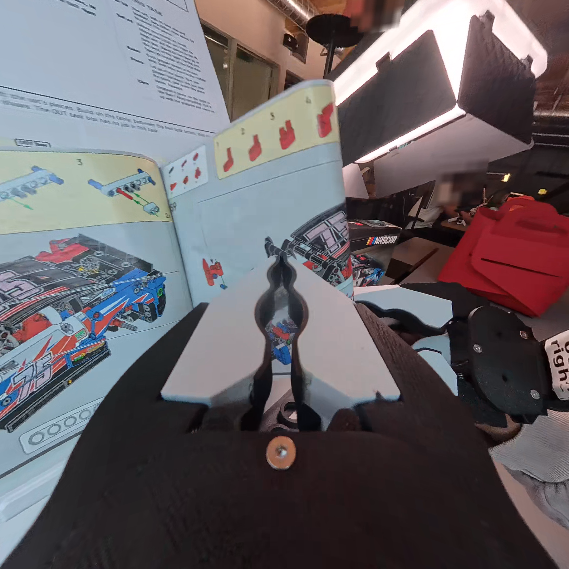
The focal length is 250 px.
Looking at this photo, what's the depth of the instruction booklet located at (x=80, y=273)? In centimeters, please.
Approximately 16.5 centimetres
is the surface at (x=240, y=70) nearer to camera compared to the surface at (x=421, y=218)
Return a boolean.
False
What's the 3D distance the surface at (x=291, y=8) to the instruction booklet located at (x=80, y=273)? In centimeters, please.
Approximately 447.0 centimetres
